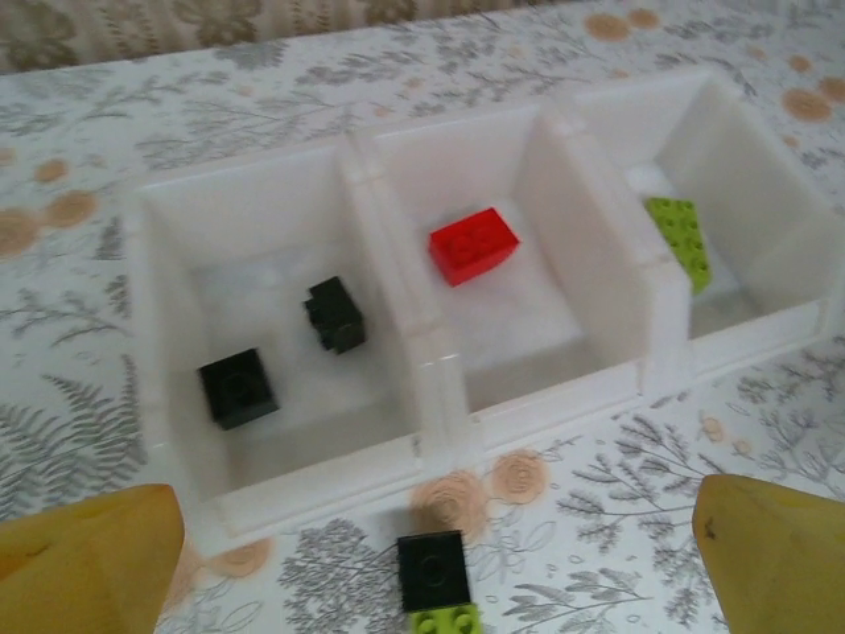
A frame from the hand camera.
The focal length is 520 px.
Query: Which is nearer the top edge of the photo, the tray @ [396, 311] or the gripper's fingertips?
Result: The tray @ [396, 311] is nearer the top of the photo than the gripper's fingertips.
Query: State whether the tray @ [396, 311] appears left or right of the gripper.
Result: Left, that's it.
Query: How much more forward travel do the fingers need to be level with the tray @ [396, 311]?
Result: About 0.141 m.
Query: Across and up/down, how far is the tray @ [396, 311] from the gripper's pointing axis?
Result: Move 0.016 m left and 0.027 m down.
